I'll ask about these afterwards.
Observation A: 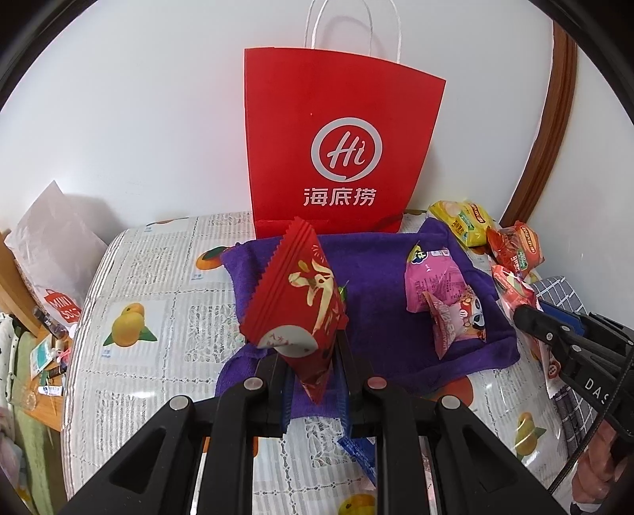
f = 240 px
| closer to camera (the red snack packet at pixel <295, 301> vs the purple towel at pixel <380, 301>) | The red snack packet. |
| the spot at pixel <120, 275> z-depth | 29 cm. |
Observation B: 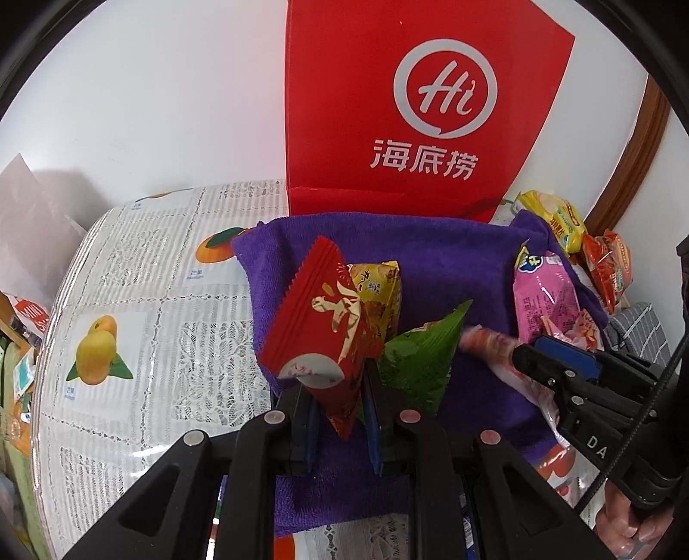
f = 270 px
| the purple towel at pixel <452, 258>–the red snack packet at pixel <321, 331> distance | 20 cm. |
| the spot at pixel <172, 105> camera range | 19 cm. |
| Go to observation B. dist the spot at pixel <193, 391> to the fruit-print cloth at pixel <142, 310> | 9 cm. |
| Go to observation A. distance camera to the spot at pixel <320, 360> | 9 cm. |
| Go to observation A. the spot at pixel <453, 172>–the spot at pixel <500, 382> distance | 42 cm. |
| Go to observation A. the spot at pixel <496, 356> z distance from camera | 23 cm. |
